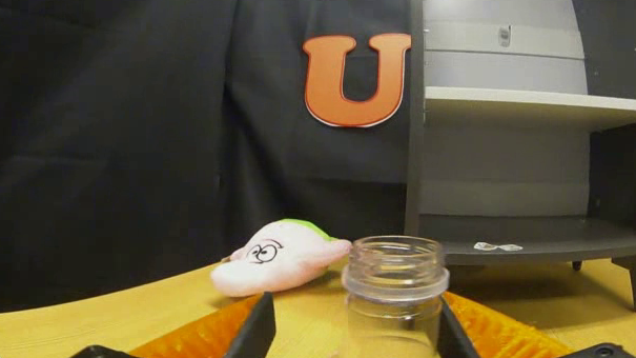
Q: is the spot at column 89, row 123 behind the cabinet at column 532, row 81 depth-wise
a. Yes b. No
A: a
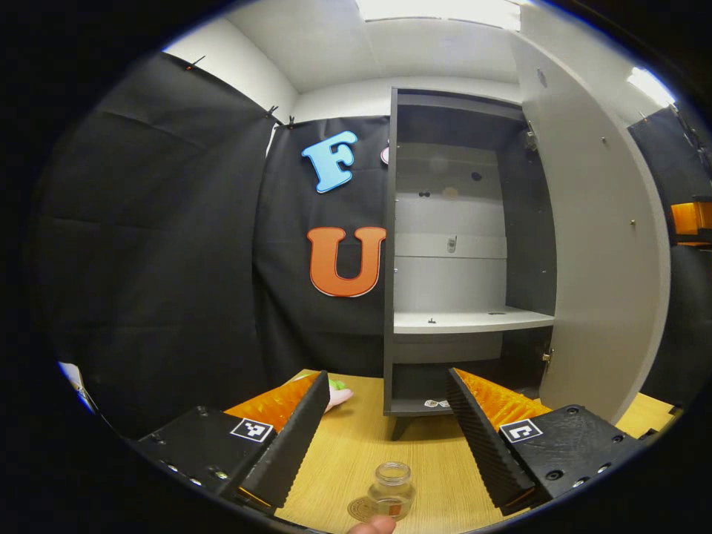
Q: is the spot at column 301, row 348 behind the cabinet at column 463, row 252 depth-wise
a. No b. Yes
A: b
